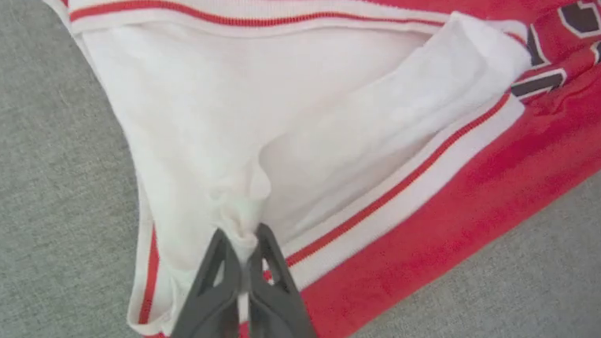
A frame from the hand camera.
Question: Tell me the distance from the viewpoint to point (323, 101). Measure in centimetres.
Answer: ~15.6 cm

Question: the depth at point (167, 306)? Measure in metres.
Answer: ~0.130 m

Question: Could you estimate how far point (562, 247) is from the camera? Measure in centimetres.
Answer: ~18.1 cm

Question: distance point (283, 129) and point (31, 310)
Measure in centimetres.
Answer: ~10.9 cm

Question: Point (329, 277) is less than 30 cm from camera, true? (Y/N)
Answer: Y

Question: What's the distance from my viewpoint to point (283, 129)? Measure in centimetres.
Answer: ~14.6 cm

